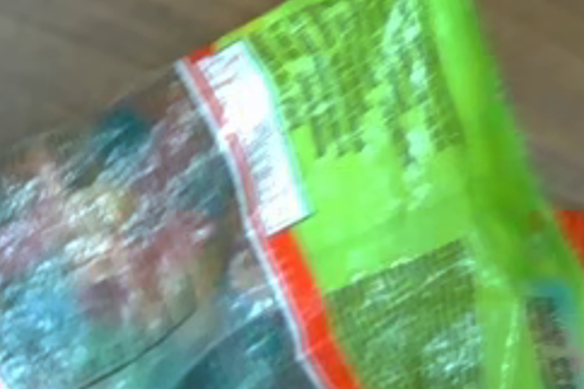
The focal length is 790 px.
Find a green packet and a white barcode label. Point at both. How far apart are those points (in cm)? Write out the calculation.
Green packet: at (266, 254), depth ≈ 19.0 cm
White barcode label: at (235, 73), depth ≈ 17.8 cm
Gap in the image plane ≈ 4.2 cm
Depth gap = 19.0 - 17.8 = 1.2 cm
Total distance = √(gap in the image plane² + depth gap²) = √(4.2² + 1.2²) = 4.4 cm
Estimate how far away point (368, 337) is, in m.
0.202
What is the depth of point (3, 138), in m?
0.189
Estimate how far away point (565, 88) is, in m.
0.240
